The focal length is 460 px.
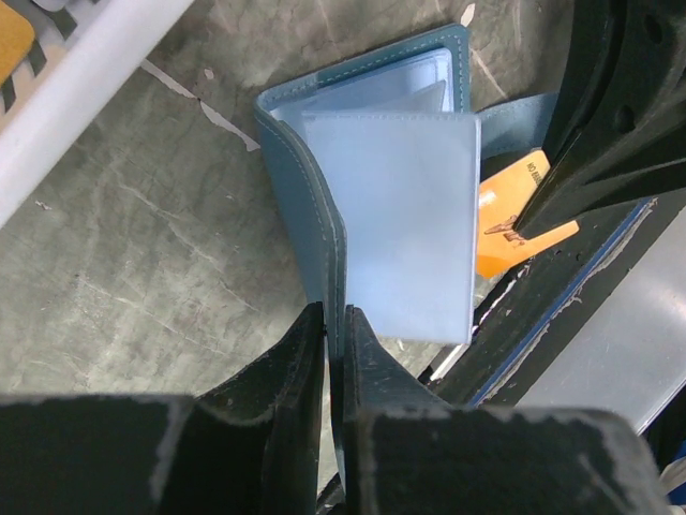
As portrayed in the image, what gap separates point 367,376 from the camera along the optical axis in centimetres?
8.7

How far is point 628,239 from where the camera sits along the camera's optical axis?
0.311m

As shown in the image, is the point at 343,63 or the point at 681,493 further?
the point at 681,493

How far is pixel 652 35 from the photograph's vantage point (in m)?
0.118

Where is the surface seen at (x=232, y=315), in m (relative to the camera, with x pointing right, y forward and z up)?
(-0.043, 0.181, -0.023)

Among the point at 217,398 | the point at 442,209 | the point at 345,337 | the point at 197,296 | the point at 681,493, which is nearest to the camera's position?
the point at 217,398

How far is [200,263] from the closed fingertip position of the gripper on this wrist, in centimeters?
5.2

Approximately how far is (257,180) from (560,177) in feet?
0.377

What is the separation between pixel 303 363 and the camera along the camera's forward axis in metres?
0.095

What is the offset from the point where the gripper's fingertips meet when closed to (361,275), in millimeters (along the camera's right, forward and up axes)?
(8, 5, 12)

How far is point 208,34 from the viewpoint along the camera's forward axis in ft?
0.425

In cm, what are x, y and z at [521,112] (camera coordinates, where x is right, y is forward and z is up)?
(7.6, 19.3, 6.1)

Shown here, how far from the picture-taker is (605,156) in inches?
6.21

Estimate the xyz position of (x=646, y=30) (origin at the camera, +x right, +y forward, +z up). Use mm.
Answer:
(80, 119, 60)

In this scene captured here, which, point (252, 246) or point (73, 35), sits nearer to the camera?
point (73, 35)

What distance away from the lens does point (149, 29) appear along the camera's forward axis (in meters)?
0.086

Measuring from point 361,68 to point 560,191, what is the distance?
92mm

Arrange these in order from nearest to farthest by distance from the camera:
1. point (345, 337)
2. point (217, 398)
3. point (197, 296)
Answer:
point (217, 398) < point (345, 337) < point (197, 296)

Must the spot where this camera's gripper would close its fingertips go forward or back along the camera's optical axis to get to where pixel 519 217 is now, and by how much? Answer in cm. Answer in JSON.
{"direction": "forward", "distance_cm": 5.4}

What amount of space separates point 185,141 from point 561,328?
0.948 ft

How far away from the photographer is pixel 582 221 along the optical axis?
276mm

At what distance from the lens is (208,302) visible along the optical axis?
0.568 feet

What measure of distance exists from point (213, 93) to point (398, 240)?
71 mm

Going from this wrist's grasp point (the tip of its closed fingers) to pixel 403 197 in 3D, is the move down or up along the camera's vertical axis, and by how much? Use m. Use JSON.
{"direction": "up", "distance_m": 0.037}

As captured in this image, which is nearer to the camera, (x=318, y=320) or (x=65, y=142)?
(x=65, y=142)

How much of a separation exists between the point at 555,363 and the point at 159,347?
300 millimetres

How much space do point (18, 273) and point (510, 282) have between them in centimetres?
23.6
